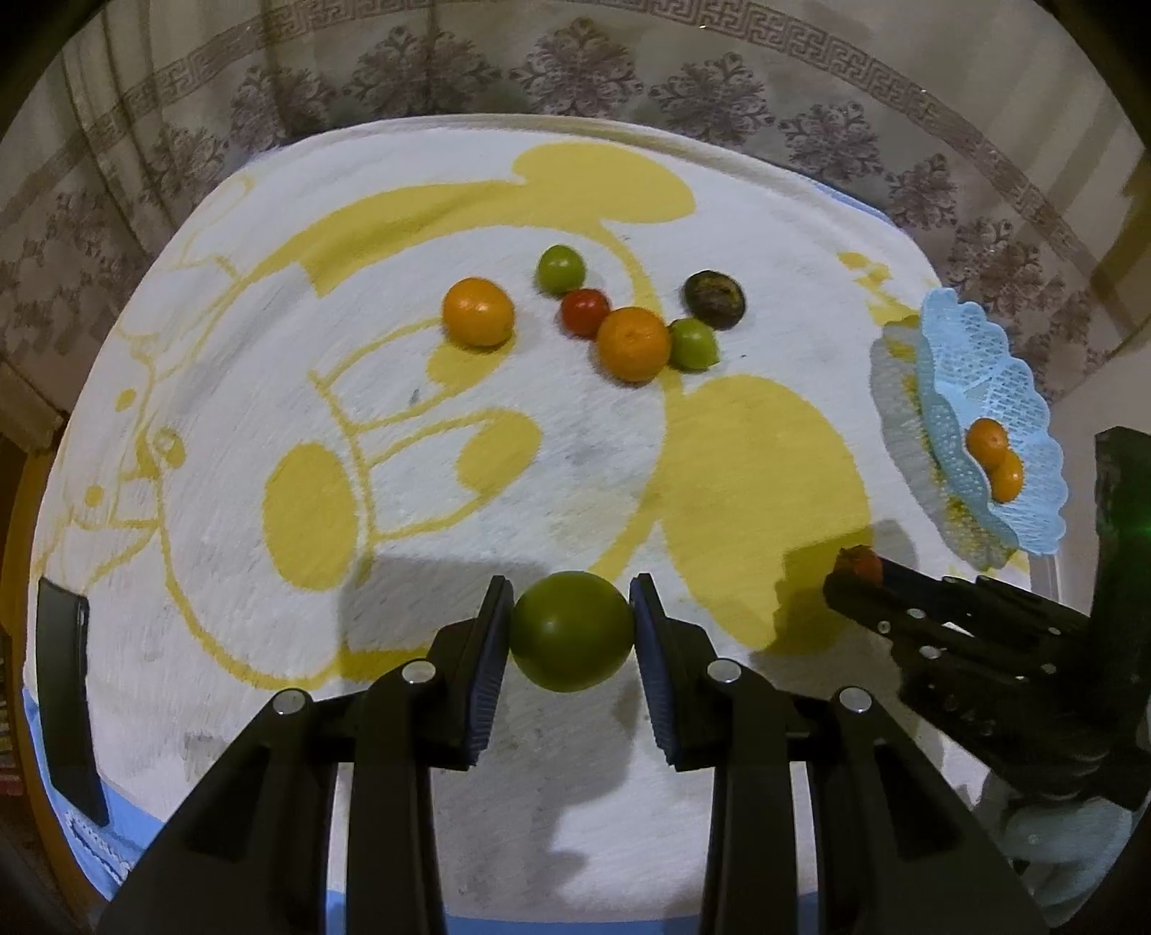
Q: Give me the width of the orange at column 633, row 342, please. Give it in m. No need to be exact. Number only.
A: 0.04
Q: Which has the lower depth value, the smooth round green tomato at column 573, row 628 or the orange at column 633, row 342?
A: smooth round green tomato
Q: Depth of the red tomato at column 585, row 310 from the viewer, in m? No need to be exact. Number only.
A: 0.23
